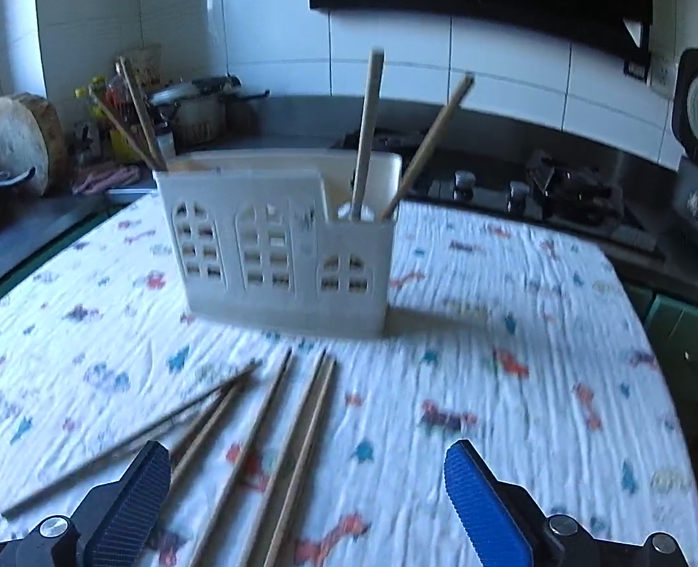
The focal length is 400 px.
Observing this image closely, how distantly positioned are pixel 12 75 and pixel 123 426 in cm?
120.3

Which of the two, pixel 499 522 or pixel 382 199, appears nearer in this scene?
pixel 499 522

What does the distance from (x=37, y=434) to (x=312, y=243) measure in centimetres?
27.0

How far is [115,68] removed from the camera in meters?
0.987

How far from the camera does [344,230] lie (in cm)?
29.1

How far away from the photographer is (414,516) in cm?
20.6

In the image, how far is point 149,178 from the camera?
81.7 cm

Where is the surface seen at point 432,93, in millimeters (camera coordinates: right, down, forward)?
(240, -529, 1010)

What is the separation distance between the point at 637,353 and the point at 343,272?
0.323 metres

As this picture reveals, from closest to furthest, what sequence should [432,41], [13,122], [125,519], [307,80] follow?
[125,519] < [13,122] < [432,41] < [307,80]

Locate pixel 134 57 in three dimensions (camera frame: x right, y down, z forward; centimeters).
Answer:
(-64.9, -75.9, 100.5)

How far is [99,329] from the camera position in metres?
0.344

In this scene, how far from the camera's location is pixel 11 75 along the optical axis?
74.7cm

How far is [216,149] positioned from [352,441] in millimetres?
945

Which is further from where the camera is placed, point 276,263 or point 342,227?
point 276,263

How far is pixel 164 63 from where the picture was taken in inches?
43.65

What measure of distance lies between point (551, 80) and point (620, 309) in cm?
78.8

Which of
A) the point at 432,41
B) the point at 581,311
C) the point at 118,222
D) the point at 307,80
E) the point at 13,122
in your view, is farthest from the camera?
the point at 307,80

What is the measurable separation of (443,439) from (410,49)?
3.384ft

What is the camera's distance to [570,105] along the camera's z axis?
35.69 inches

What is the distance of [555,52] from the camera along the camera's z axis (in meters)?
0.842

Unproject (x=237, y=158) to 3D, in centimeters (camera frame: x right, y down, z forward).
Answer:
(-9.5, -11.3, 33.5)

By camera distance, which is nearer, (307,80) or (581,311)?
(581,311)
